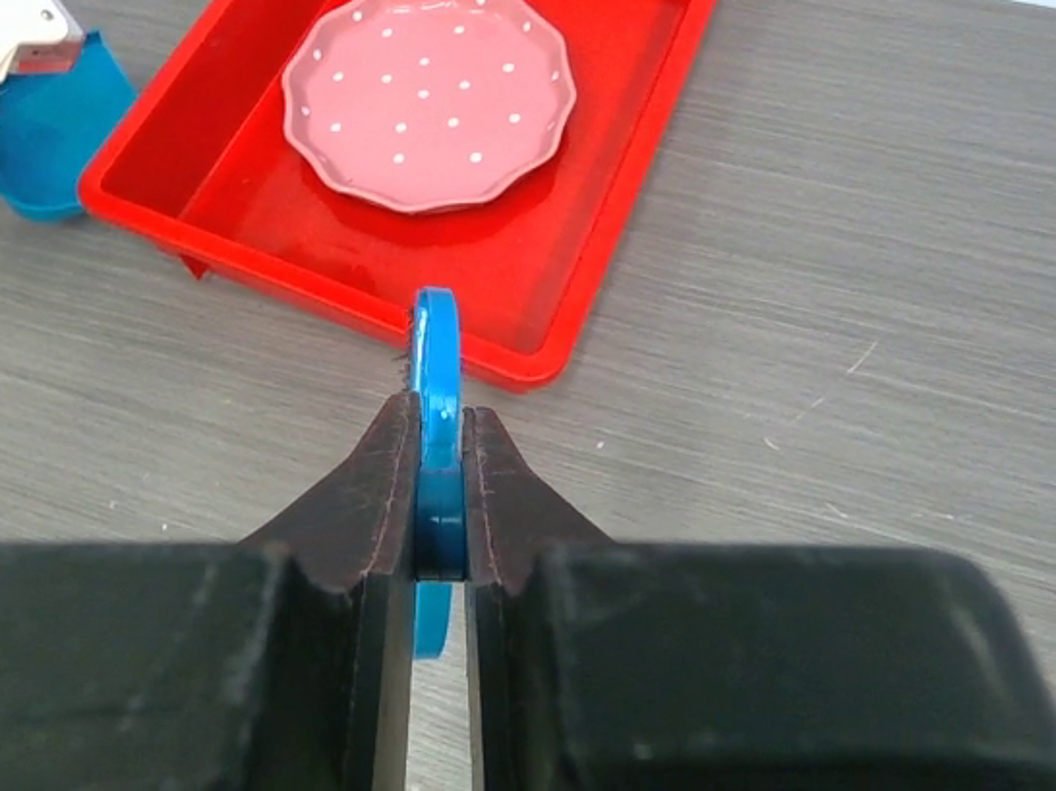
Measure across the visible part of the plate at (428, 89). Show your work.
True size ≈ 19.2 cm
Edges: (284, 111), (571, 80)
Size in pixels = √((571 − 284)² + (111 − 80)²) = 289 px
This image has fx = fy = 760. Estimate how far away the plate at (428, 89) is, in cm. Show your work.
Distance from the camera = focal length × true size ÷ size in pixels = 760 × 19.2 ÷ 289 = 50.5 cm
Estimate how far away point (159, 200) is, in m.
0.474
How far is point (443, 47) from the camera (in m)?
0.534
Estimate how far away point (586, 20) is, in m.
0.549
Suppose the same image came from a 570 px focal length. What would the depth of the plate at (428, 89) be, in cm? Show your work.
Distance from the camera = focal length × true size ÷ size in pixels = 570 × 19.2 ÷ 289 = 37.9 cm
